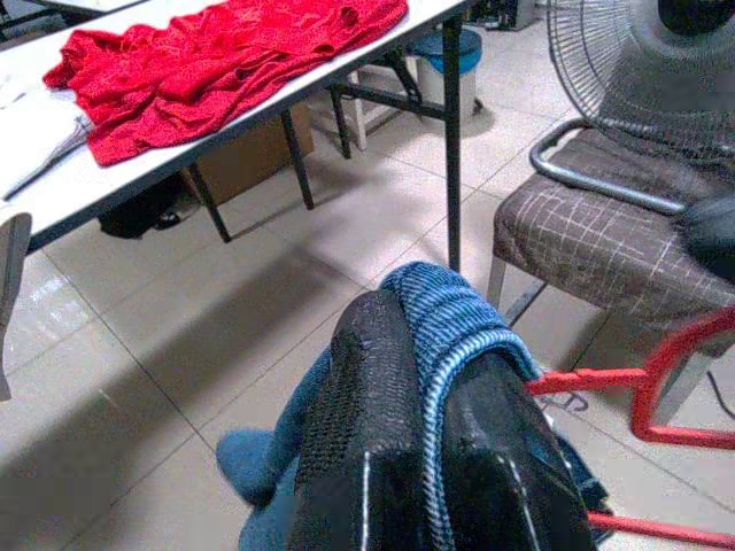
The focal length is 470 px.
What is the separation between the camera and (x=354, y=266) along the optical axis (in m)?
1.318

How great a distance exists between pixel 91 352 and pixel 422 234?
0.944m

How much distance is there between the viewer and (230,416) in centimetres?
104.9

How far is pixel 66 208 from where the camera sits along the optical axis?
0.455m

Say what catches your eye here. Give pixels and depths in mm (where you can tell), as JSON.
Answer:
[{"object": "fan", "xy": [643, 59], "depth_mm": 738}, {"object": "denim band", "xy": [450, 333]}]

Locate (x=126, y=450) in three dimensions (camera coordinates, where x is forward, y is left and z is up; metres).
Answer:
(1.017, 0.538, -0.385)

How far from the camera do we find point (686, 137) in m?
0.808

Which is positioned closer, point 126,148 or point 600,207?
point 126,148

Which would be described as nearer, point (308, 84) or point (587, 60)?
point (308, 84)

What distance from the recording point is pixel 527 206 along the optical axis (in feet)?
2.696

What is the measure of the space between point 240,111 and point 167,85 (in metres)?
0.098

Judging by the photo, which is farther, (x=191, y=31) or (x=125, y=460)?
(x=125, y=460)

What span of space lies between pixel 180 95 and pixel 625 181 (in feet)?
2.447

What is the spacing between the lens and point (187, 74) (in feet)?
1.903

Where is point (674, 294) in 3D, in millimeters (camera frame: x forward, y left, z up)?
(701, -452, -30)

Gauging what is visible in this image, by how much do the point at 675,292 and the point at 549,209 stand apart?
0.231m

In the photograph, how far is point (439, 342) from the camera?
71 mm

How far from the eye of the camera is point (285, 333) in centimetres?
118.7
